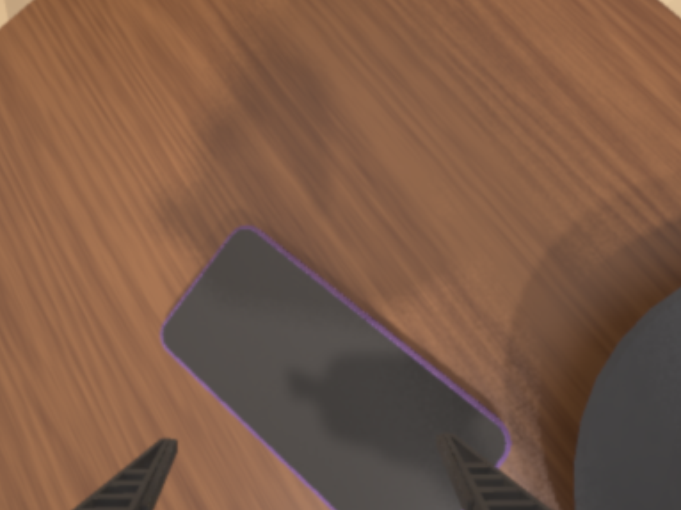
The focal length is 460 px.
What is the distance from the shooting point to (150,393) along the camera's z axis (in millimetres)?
221

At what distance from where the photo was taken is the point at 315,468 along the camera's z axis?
199mm

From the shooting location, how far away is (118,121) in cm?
23.8

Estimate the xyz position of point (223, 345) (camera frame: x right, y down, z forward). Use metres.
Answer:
(-0.054, 0.041, 0.209)

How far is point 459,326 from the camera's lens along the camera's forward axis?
0.203 meters

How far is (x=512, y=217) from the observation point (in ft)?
0.667

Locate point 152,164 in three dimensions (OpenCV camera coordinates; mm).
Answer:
(-100, -48, 233)

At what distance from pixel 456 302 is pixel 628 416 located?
70 mm

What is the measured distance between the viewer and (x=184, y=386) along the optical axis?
0.219 m

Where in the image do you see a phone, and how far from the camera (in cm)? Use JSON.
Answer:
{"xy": [331, 395], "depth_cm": 20.0}

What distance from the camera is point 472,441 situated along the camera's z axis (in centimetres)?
19.0

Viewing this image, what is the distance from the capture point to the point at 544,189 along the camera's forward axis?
0.202 m
